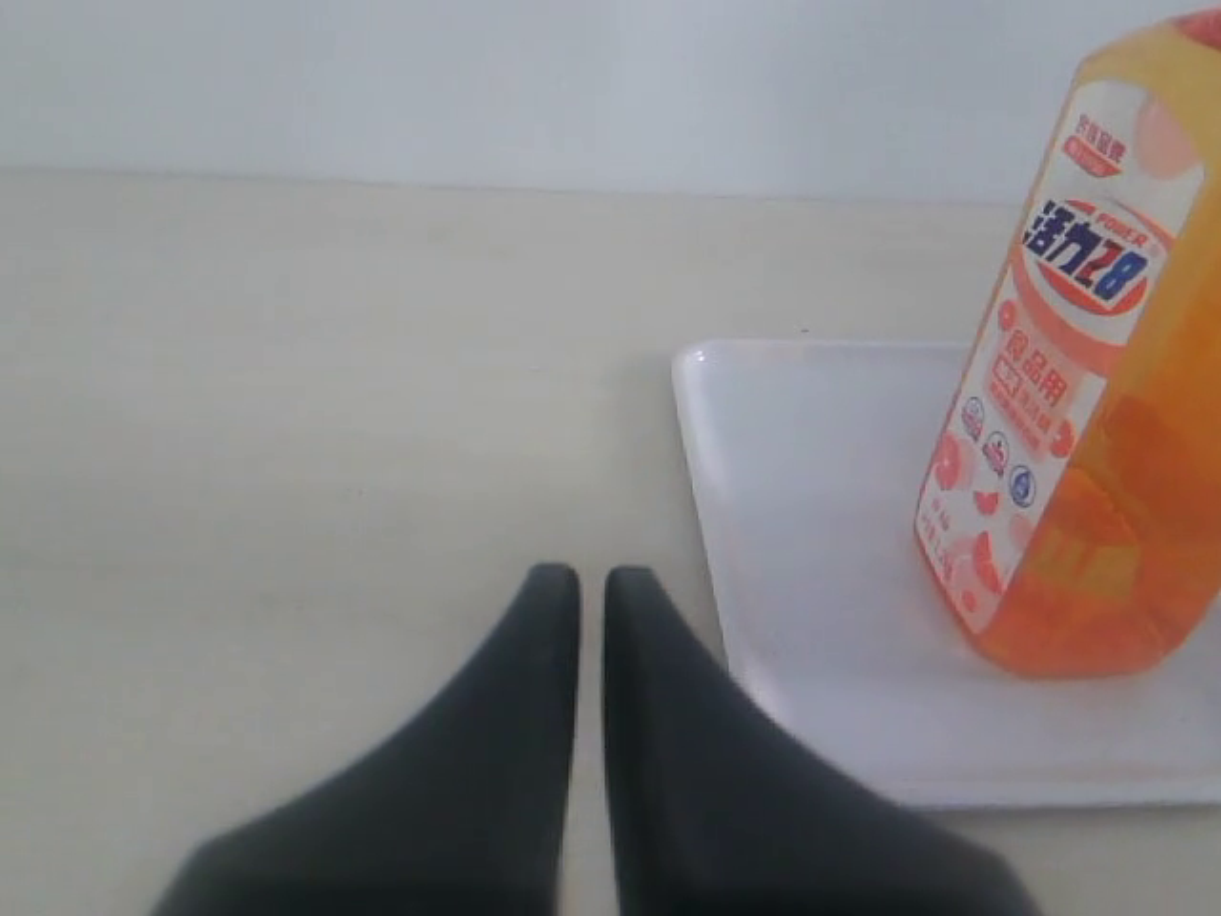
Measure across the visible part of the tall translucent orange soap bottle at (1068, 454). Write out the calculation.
True size ≈ 19.1 cm
Edge pixels: (1068, 94), (1068, 676)
Size in pixels = 676 - 94 = 582 px
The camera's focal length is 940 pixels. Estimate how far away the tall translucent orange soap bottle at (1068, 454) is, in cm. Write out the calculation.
Distance = focal length * true size / size in pixels = 940 * 19.1 / 582 = 30.8 cm
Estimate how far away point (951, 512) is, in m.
0.347
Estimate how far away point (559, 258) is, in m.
0.576
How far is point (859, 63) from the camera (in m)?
0.620
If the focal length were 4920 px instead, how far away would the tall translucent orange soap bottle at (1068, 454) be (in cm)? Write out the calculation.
Distance = focal length * true size / size in pixels = 4920 * 19.1 / 582 = 161.5 cm
